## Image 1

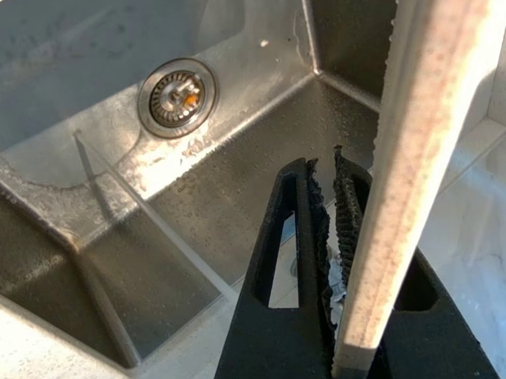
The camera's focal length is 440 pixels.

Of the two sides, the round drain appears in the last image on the left.
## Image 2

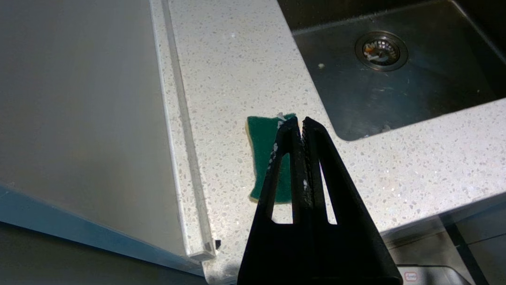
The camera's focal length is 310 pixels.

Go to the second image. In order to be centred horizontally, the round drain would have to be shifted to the left.
